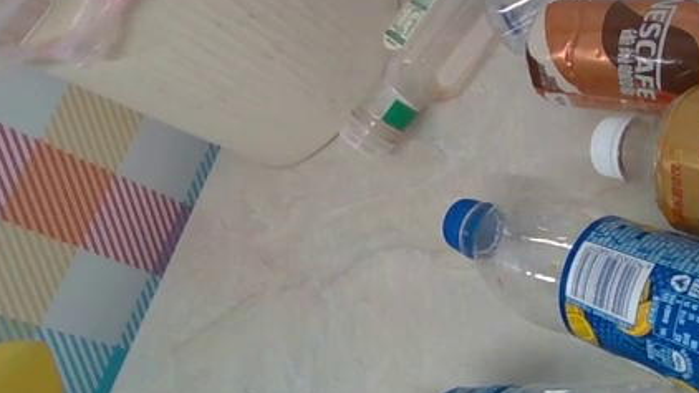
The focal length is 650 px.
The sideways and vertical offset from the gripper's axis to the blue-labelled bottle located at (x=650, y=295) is 10.2 centimetres right and 9.2 centimetres down.
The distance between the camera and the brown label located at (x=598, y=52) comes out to 31.6 centimetres.
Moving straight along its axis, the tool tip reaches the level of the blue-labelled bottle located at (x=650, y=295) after 12.2 centimetres.
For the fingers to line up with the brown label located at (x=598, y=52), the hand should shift 10.8 centimetres right.
